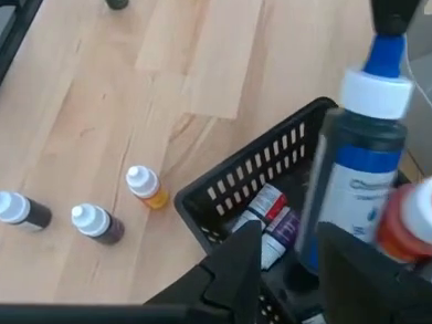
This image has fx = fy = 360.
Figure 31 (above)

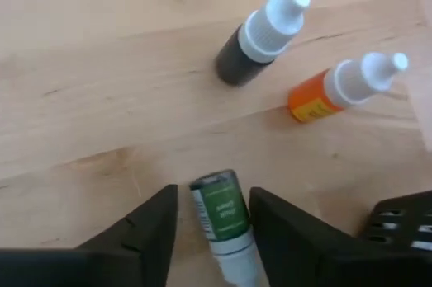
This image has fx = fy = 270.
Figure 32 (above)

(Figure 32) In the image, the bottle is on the right.
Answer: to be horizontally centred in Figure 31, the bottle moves right.
